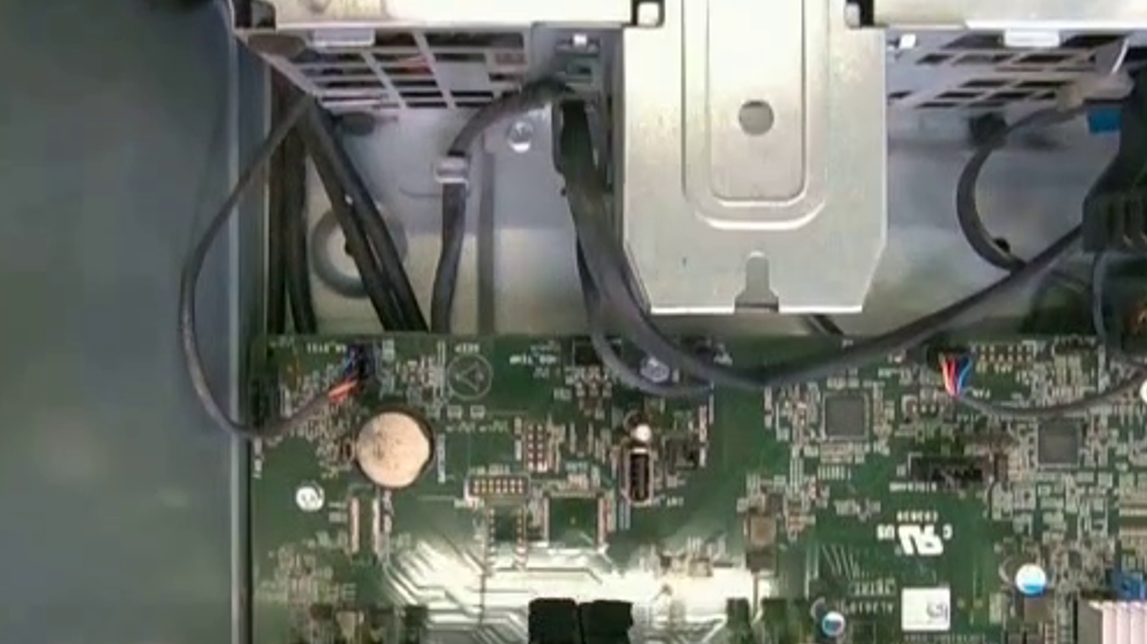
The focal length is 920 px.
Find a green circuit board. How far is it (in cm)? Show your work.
Pixel: (849, 508)
Edge pixels: (254, 519), (1108, 597)
Apparent size = √((1108 - 254)² + (597 - 519)²) = 858 px
Physical size ≈ 23.5 cm
Distance = focal length × physical size / apparent size = 920 × 23.5 / 858 = 25.2 cm
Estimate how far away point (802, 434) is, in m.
0.250
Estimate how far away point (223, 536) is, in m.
0.238
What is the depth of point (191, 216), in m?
0.216
